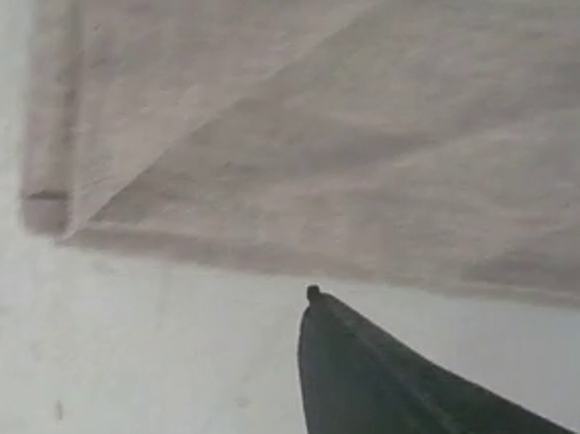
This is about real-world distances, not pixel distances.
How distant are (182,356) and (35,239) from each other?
0.192ft

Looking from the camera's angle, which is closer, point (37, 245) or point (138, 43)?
point (138, 43)

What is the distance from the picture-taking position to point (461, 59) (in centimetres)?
22.2

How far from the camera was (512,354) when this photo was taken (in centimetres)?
27.0

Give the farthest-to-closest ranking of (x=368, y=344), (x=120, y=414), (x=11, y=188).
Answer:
(x=120, y=414) > (x=11, y=188) > (x=368, y=344)

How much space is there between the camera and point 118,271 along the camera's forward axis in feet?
0.817

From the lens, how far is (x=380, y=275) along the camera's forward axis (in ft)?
0.830

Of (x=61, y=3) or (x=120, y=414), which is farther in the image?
(x=120, y=414)

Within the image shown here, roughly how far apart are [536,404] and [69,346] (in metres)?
0.142

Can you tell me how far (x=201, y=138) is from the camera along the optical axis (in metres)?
0.229

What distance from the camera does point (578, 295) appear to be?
0.259 meters

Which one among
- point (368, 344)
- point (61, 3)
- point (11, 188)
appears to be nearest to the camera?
point (368, 344)

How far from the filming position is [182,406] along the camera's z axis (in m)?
0.275

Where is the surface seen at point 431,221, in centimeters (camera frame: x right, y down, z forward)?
(3.6, 0.1, 24.5)

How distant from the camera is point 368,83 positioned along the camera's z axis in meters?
0.224

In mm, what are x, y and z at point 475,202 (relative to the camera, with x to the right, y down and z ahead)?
(47, -4, 242)

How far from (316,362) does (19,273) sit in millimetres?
136

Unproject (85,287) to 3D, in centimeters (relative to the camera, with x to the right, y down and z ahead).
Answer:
(-6.0, 2.1, 25.1)

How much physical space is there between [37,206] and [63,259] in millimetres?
18

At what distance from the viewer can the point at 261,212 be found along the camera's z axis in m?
0.241

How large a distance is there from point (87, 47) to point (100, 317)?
8.5 cm

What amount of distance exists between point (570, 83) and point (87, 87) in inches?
4.68

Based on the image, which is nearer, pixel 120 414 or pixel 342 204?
pixel 342 204
